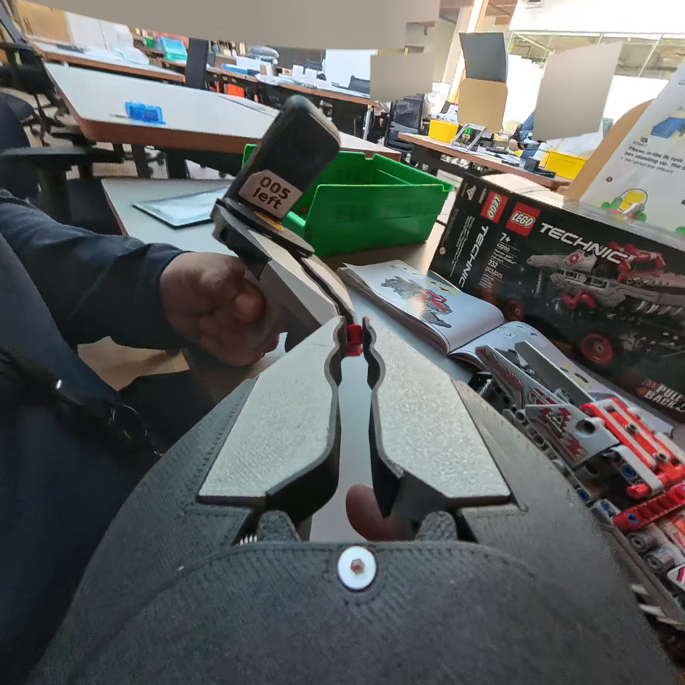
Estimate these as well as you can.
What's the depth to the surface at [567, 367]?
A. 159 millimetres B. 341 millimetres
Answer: B.
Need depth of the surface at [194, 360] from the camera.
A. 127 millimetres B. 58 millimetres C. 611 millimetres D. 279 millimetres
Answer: D.
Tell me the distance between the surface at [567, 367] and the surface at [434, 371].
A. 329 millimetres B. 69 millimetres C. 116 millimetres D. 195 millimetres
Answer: A.
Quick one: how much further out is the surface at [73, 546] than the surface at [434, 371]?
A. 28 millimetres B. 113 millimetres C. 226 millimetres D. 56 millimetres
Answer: D.
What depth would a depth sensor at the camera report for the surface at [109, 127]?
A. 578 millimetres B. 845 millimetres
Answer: A.
